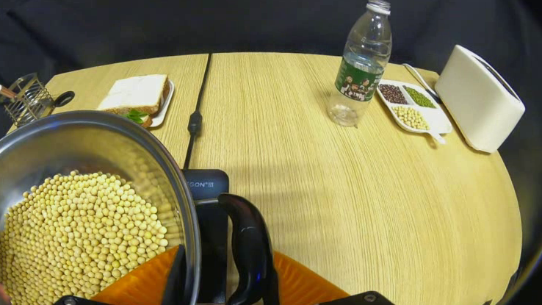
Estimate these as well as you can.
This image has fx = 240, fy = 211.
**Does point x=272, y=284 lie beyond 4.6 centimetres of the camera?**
yes

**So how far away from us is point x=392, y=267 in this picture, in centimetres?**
22.4 centimetres

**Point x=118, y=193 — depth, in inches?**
6.9 inches

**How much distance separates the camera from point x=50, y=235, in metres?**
0.131 metres

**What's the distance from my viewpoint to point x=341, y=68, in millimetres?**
310 millimetres

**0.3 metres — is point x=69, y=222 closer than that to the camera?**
yes

